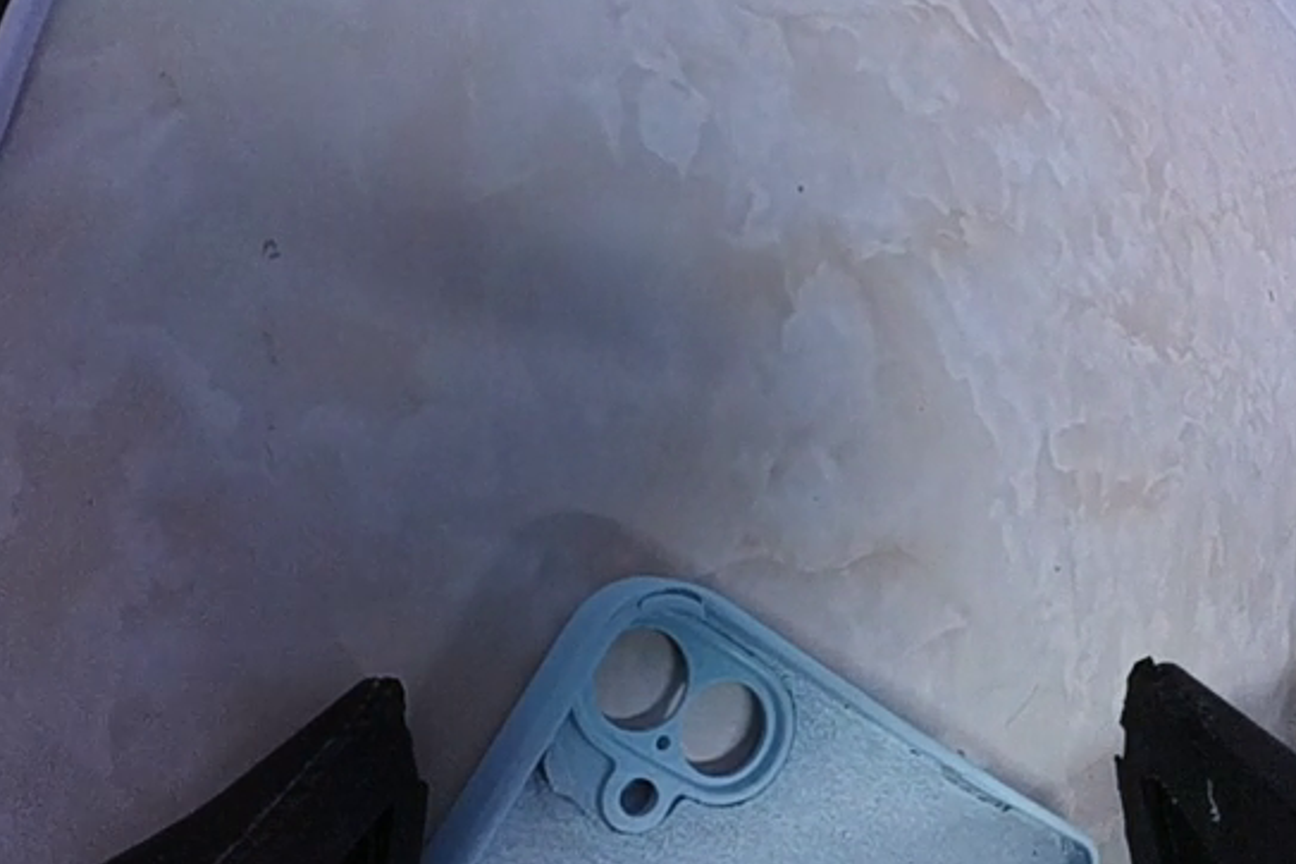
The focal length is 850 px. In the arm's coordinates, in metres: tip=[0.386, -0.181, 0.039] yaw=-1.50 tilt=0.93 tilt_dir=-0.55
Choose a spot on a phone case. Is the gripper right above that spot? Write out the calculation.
Phone case: pixel (827, 788)
Going straight down, the gripper lands at: (634, 689)
Offset right in the picture ≈ 0.037 m
Offset up in the picture ≈ -0.024 m
Picture right, in the arm's axes = (cos(yaw), sin(yaw)) = (cos(-1.50), sin(-1.50)) = (0.071, -0.997)
Picture up, in the arm's axes = (-sin(yaw), cos(yaw)) = (0.997, 0.071)
Move = offset right · picture right + offset up · picture up = 0.037 · (0.071, -0.997) + (-0.024) · (0.997, 0.071) = (-0.021, -0.039) m
Goal = tip + move = (0.386, -0.181) + (-0.021, -0.039) = (0.365, -0.220) m
Length of the move = √((-0.021)² + (-0.039)²) = 0.044 m
Lined up (within 0.02 m)? 0.044 ≥ 0.02, so no
